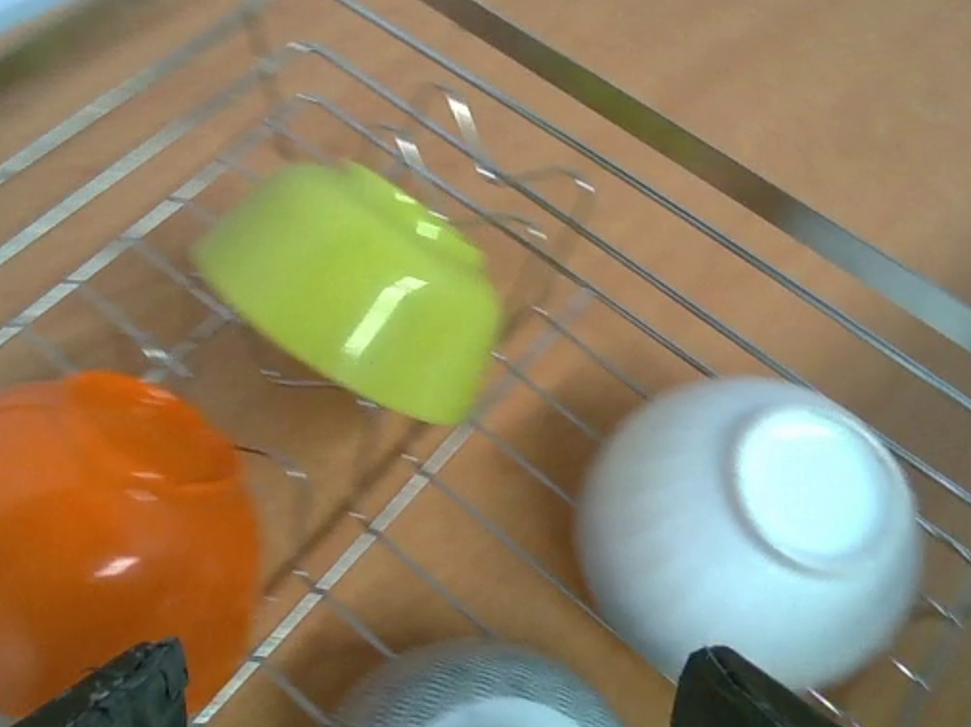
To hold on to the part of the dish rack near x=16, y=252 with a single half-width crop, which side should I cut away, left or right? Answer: right
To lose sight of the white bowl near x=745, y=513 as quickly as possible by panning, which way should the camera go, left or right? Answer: left
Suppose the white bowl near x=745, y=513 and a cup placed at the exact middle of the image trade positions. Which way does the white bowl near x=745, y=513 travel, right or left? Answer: left
